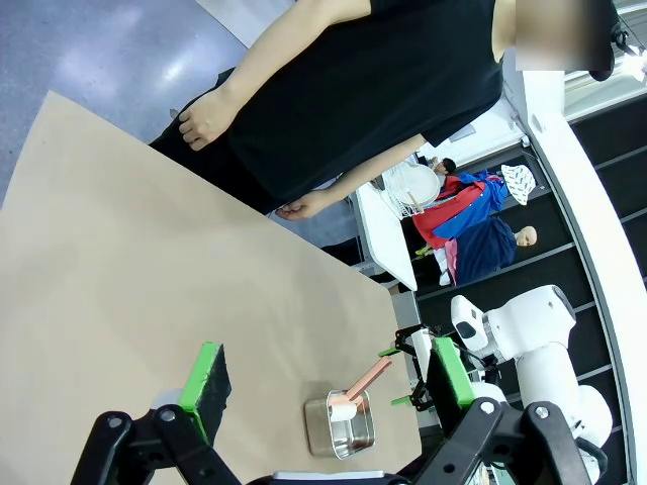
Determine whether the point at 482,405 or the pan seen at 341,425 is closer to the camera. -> point at 482,405
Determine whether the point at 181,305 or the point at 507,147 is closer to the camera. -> point at 181,305
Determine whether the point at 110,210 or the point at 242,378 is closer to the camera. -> point at 110,210
